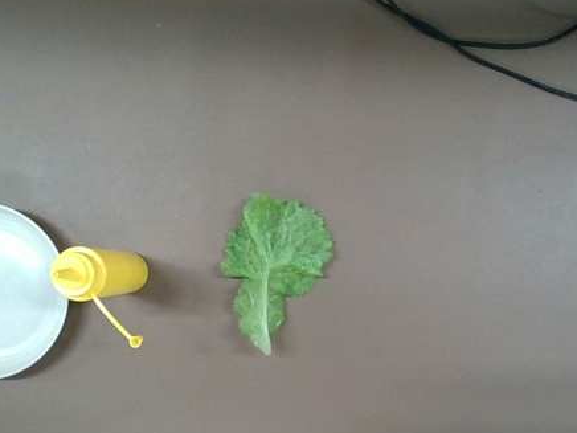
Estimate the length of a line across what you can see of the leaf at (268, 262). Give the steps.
True size ≈ 13.9 cm
Edges: (236, 310), (306, 208)
Apparent size = √((306 - 236)² + (310 - 208)²) = 124 px
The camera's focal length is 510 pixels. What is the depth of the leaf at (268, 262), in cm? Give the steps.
Distance = focal length · true size / apparent size = 510 · 13.9 / 124 = 57.2 cm
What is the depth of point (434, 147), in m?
0.578
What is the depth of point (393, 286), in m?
0.587
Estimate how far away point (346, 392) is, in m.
0.594
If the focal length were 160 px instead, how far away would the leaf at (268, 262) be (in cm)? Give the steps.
Distance = focal length · true size / apparent size = 160 · 13.9 / 124 = 17.9 cm
